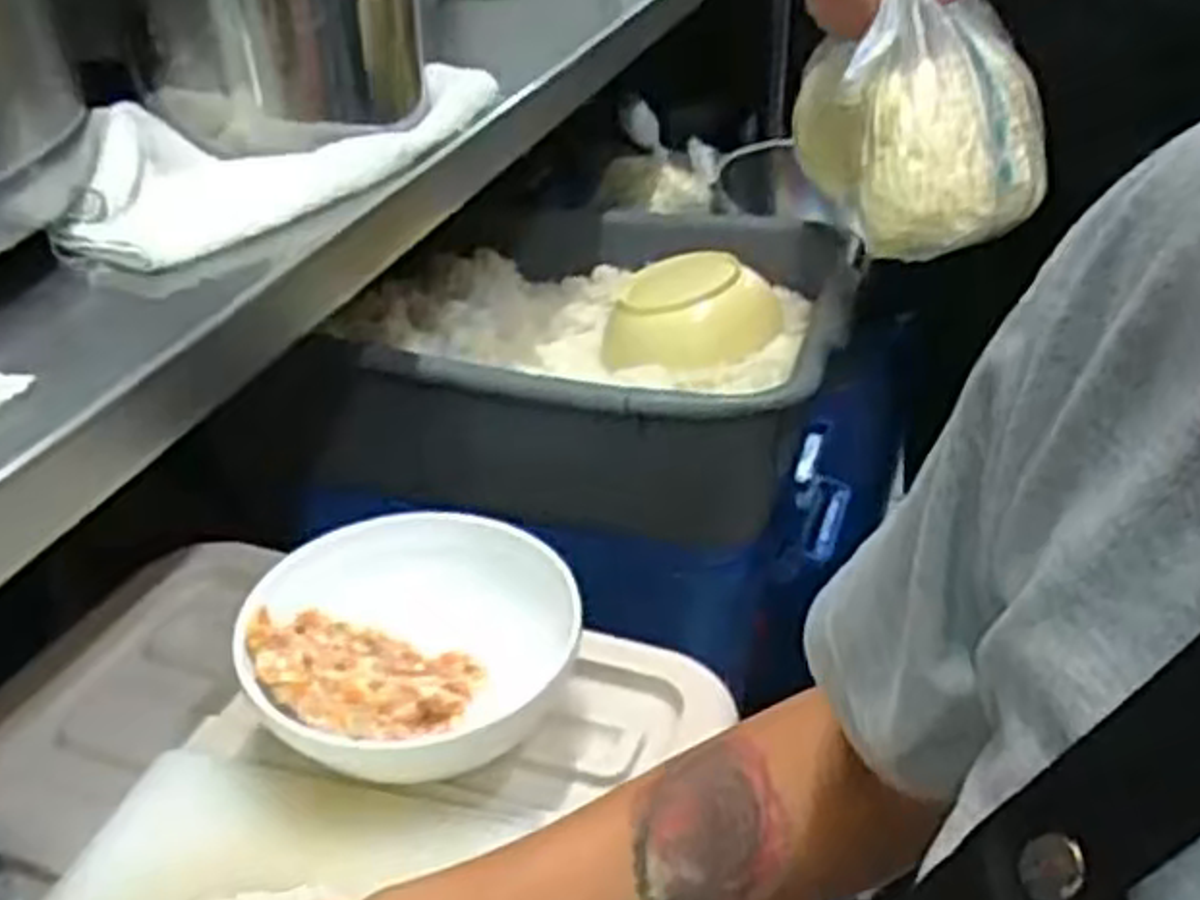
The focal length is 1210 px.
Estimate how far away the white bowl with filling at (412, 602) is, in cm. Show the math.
Edges: (231, 644), (580, 644)
True size ≈ 17.8 cm
Size in the image = 580 - 231 = 349 px
Distance from the camera = focal length * true size / size in the image = 1210 * 17.8 / 349 = 61.7 cm
